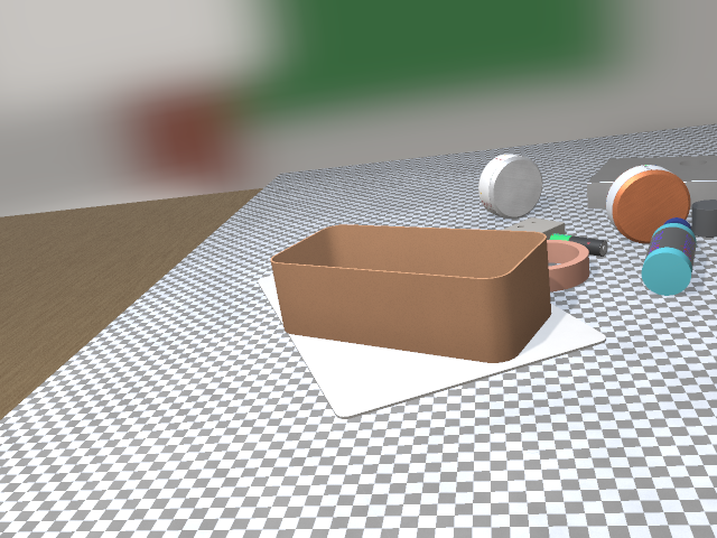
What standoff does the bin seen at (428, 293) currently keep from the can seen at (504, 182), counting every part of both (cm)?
24.2
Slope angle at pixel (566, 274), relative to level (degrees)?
89
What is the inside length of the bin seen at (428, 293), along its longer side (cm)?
24.6
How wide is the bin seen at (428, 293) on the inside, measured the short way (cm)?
11.8
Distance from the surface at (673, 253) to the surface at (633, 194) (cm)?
14.7
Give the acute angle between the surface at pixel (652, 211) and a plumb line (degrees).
0
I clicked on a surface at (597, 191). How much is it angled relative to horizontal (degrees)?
90
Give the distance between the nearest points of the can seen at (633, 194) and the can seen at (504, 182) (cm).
15.1
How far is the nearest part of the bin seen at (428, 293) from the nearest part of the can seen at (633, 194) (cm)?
17.9
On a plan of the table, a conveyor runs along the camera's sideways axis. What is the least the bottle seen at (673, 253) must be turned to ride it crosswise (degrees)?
29
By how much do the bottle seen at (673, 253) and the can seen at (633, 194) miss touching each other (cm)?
1.9
